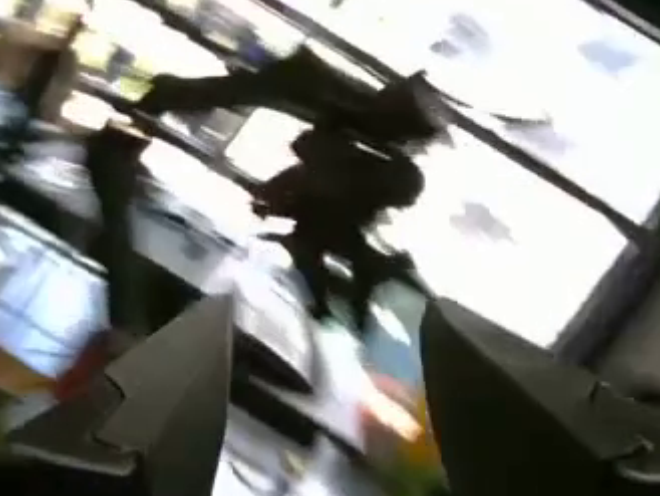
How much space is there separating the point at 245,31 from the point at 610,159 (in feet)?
6.508

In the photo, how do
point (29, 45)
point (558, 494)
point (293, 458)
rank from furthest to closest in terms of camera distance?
point (29, 45) → point (293, 458) → point (558, 494)

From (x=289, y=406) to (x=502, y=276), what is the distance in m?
2.729

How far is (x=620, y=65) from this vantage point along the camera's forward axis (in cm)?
337.3

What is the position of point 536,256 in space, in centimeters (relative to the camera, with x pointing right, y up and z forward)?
(107.6, -3.9, 358.0)

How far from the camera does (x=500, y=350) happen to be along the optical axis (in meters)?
0.087

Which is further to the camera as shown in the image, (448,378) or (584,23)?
(584,23)

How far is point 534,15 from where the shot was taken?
10.966 feet

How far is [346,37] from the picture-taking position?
3384 millimetres

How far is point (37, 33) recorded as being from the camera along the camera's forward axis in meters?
3.005

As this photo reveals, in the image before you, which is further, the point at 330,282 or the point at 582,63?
the point at 582,63

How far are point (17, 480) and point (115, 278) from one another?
64.6 cm

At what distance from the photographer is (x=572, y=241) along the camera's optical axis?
11.667ft

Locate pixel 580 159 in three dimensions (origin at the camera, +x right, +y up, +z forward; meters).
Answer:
(1.273, 0.457, 3.480)

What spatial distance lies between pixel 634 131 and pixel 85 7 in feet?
9.408

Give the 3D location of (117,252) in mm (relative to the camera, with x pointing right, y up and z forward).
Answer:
(-224, -4, 662)

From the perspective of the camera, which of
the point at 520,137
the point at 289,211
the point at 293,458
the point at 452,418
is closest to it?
the point at 452,418

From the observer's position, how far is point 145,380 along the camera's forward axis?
7.5cm

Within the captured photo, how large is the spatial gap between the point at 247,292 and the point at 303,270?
85.6 centimetres

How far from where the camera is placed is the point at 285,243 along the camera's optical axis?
49.3 centimetres

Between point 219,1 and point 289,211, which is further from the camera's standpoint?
point 219,1

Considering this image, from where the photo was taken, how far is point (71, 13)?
3153 mm

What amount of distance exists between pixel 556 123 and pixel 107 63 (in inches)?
91.66
